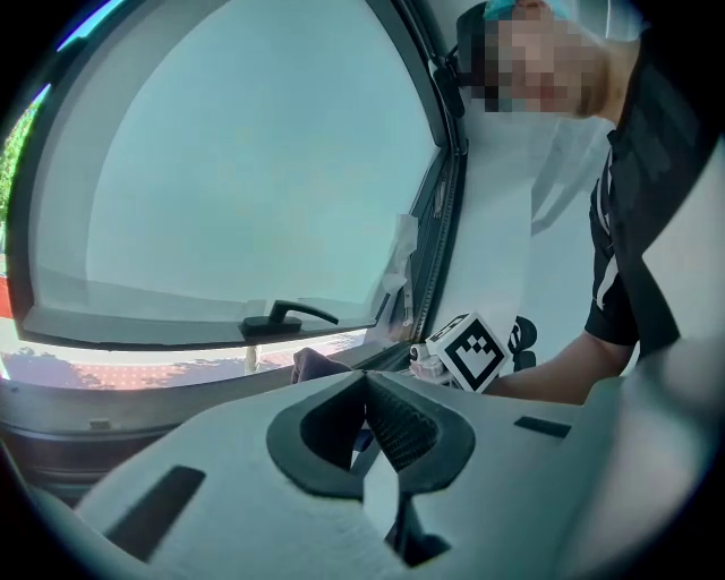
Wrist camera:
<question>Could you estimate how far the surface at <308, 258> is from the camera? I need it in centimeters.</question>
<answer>Its depth is about 33.8 cm.</answer>
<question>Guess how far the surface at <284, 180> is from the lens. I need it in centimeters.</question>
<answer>Looks like 23.6 cm.</answer>
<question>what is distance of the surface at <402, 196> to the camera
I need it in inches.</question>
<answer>Maybe 20.2 in.</answer>
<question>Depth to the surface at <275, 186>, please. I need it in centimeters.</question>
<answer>Somewhere near 23.0 cm.</answer>
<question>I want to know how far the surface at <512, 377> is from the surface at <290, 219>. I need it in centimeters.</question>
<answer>Roughly 40.3 cm.</answer>
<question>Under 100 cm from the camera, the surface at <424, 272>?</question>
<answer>yes</answer>
